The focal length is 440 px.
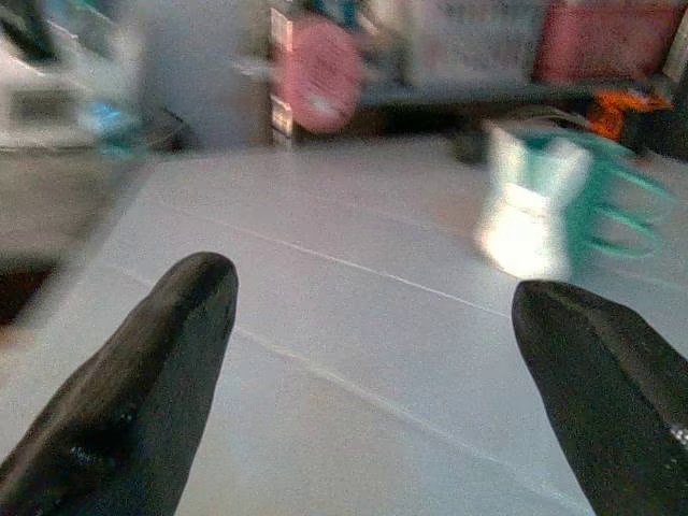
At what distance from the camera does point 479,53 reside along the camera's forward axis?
752mm

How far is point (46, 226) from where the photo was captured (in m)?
0.45

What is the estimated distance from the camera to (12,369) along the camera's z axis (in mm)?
258

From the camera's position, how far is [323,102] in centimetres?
66.3

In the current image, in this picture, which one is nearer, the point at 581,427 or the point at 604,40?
the point at 581,427

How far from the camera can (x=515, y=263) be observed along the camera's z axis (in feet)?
1.07

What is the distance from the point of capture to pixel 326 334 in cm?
27.6

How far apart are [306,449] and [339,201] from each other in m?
0.33

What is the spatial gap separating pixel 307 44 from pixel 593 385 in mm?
655

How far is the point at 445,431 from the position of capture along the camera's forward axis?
0.682 ft

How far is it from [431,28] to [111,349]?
777 mm

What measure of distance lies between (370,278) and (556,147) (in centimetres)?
16.6

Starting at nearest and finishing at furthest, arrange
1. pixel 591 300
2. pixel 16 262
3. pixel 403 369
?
pixel 591 300
pixel 403 369
pixel 16 262

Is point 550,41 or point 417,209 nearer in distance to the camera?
point 417,209

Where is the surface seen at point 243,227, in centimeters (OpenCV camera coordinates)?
(-10.2, -3.1, 43.3)

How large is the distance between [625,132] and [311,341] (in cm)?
58.3

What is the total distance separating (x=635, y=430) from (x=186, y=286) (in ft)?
0.25

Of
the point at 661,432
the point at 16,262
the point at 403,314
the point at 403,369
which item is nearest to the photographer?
the point at 661,432

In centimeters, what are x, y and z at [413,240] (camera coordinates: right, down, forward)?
(6.0, -1.6, 39.7)

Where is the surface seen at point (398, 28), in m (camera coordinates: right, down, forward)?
(0.090, -0.402, 0.757)

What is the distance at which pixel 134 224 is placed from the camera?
17.71 inches

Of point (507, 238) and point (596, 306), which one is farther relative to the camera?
point (507, 238)

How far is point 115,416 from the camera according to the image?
0.06 m
